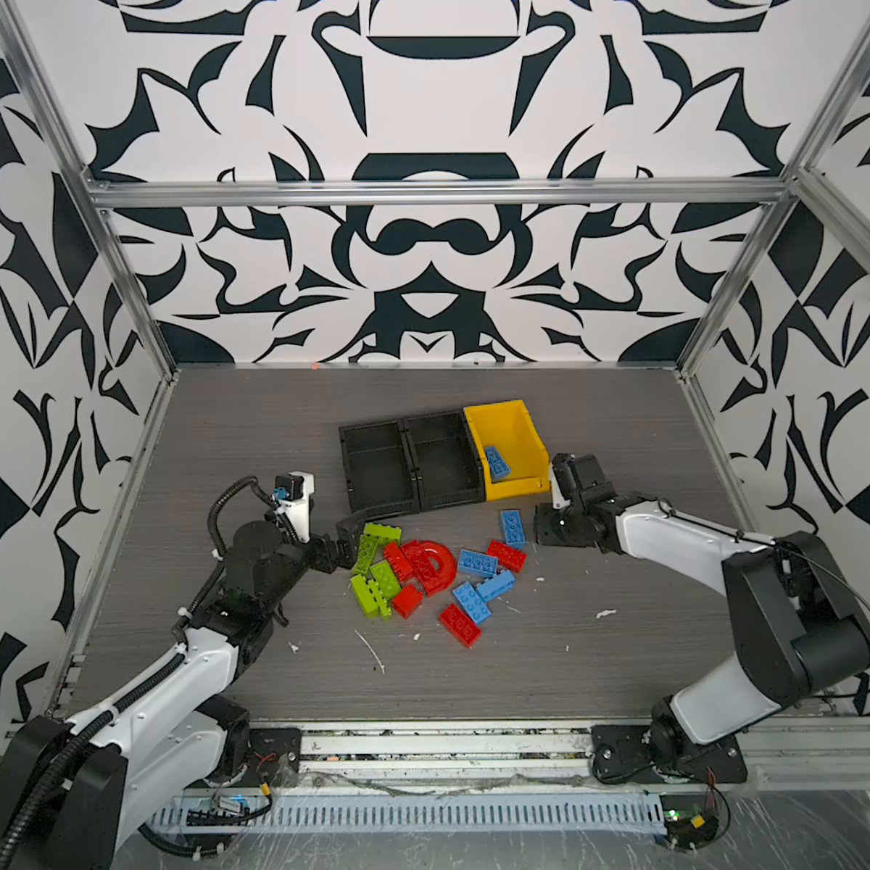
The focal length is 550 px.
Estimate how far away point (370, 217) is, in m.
1.013
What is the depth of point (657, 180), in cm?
96.1
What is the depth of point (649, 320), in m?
1.200
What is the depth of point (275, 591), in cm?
69.2
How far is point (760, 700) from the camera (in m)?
0.518
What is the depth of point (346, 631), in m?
0.870
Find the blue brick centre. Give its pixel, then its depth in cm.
(469, 562), 93.0 cm
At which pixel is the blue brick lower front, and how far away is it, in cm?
(467, 595), 89.2 cm
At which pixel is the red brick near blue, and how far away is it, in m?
(507, 556), 0.936 m
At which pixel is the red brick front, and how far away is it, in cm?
(453, 618), 87.0 cm
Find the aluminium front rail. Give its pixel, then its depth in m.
(781, 755), 0.772 m
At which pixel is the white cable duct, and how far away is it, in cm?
(350, 811), 71.9 cm
